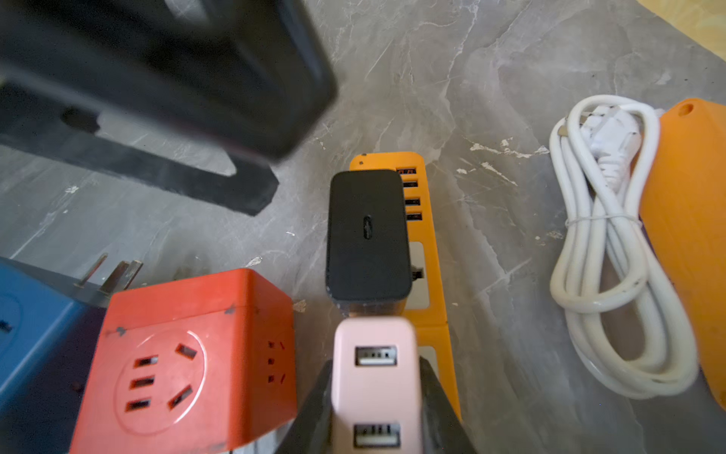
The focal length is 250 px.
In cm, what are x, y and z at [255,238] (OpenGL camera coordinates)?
(-8.1, -0.7, -18.0)

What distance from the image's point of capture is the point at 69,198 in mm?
202

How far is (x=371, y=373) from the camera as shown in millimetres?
74

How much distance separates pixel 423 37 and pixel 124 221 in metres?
0.318

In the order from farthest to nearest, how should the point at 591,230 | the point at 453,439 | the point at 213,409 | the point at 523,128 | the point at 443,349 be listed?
the point at 523,128 → the point at 591,230 → the point at 443,349 → the point at 213,409 → the point at 453,439

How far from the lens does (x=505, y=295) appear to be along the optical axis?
0.157 metres

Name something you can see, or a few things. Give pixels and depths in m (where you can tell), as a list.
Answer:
- pink plug (375,377): 0.073 m
- orange socket strip (432,333)
- black plug (367,235)

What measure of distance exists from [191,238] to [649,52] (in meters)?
0.447

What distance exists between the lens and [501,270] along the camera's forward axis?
0.164 meters

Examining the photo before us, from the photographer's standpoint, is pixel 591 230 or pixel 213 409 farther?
pixel 591 230

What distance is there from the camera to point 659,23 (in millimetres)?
274

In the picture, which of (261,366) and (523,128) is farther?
(523,128)

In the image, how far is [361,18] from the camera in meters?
0.297

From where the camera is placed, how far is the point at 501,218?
18.0cm

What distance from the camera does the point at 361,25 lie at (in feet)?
0.955

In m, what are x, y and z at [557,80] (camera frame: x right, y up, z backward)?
(0.177, 0.130, -0.240)

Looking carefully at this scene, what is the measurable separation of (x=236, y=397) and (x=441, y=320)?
88 millimetres

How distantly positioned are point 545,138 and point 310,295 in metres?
0.217
